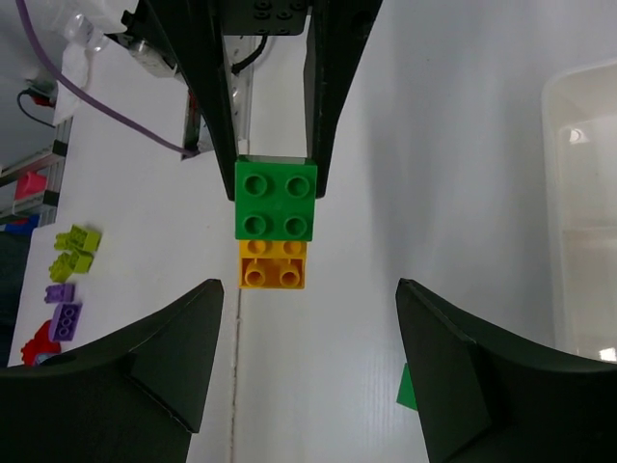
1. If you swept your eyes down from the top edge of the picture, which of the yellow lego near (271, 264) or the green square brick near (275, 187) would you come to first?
the green square brick
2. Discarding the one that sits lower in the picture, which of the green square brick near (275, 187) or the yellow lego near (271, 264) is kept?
the green square brick
